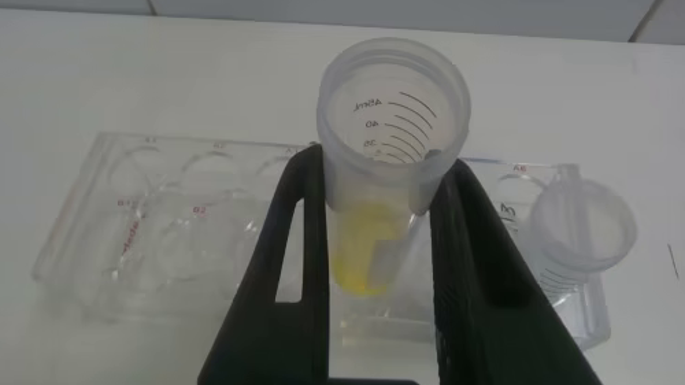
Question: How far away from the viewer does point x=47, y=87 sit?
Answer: About 35.8 cm.

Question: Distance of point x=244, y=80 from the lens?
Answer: About 34.8 cm.

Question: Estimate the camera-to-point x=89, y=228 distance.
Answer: About 29.3 cm.

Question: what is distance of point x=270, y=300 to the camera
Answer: About 8.4 cm.

